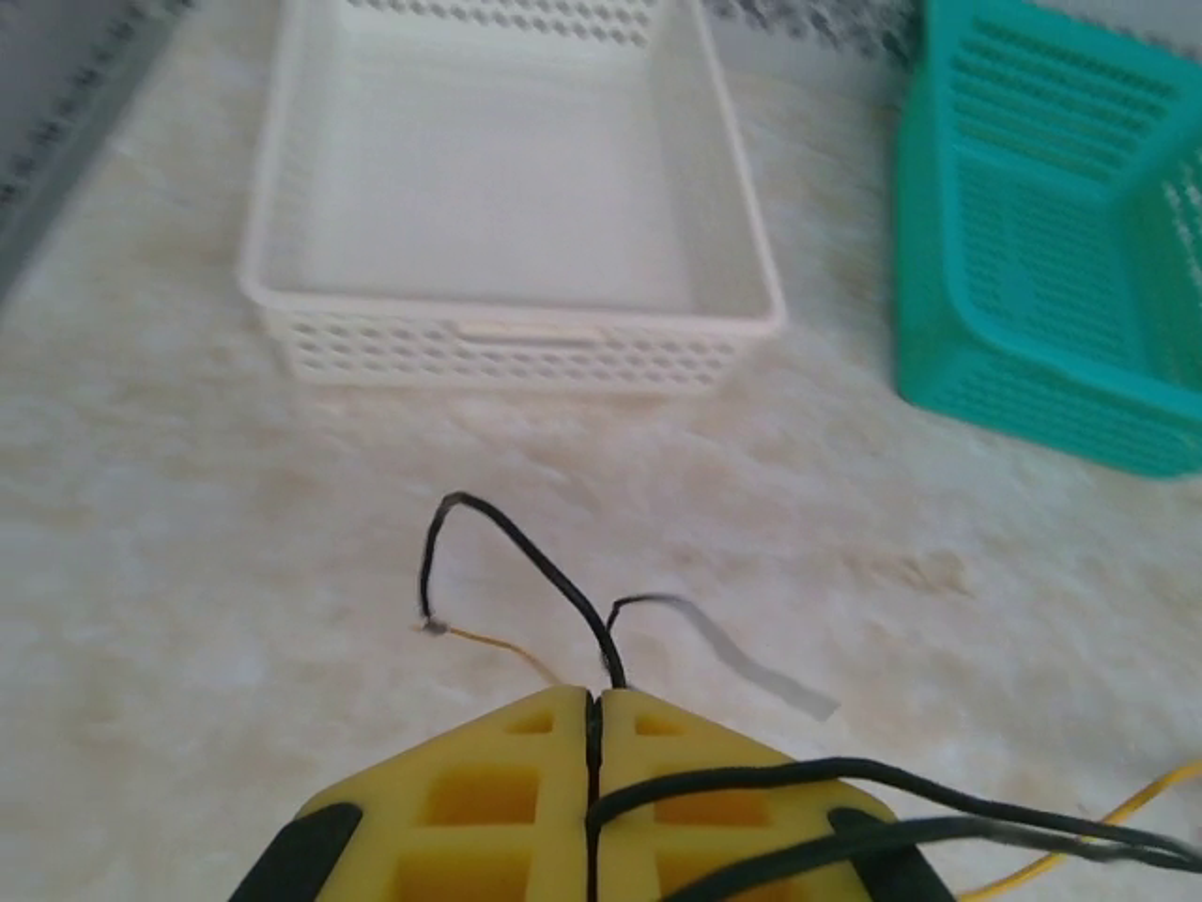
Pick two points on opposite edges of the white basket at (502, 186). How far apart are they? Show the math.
Real size ~ 25.4 cm
Opposite edges: (254, 196), (752, 196)
Size in the image = 752 - 254 = 498 px
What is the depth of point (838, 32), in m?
0.575
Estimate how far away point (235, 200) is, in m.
0.438
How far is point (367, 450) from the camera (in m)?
0.377
